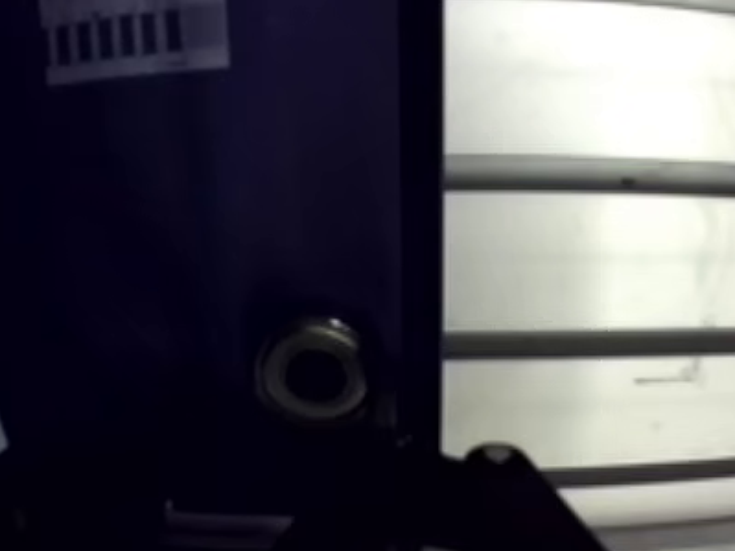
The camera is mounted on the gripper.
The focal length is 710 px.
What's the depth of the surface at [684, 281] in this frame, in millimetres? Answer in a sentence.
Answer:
The depth of the surface at [684, 281] is 184 mm.
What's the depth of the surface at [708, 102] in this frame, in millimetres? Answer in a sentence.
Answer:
The depth of the surface at [708, 102] is 163 mm.
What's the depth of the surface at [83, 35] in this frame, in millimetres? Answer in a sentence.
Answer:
The depth of the surface at [83, 35] is 160 mm.
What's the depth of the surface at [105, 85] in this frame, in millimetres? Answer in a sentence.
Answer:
The depth of the surface at [105, 85] is 166 mm.
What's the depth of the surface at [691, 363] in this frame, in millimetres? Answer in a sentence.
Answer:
The depth of the surface at [691, 363] is 195 mm.
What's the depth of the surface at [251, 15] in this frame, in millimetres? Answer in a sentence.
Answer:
The depth of the surface at [251, 15] is 158 mm.
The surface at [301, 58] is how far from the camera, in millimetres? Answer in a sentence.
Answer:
The camera is separated from the surface at [301, 58] by 161 mm.
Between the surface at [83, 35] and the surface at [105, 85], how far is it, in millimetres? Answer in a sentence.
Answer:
The real-world distance between the surface at [105, 85] and the surface at [83, 35] is approximately 14 mm.
